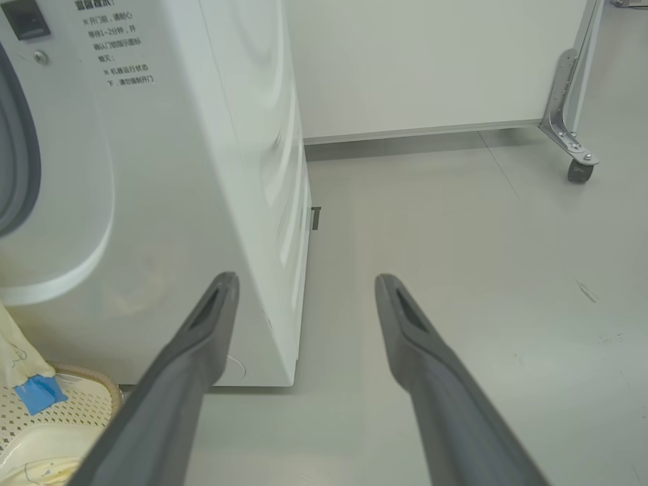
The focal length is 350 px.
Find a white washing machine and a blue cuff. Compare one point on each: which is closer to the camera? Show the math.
White washing machine: pixel (123, 92), depth ≈ 18.8 cm
Blue cuff: pixel (40, 393), depth ≈ 34.8 cm
Compare the depths: 18.8 < 34.8
Answer: white washing machine
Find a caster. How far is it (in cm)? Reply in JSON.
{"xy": [579, 170], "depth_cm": 65.5}
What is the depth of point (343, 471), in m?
0.37
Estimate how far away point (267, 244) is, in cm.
33.3
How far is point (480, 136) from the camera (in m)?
0.85
